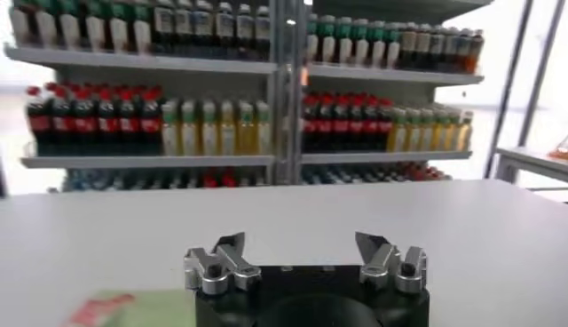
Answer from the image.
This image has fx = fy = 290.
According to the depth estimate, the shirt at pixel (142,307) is 312 mm from the camera.
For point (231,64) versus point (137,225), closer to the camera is point (137,225).
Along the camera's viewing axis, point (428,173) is 1456 mm out.
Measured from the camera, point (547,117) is 2342 mm away.
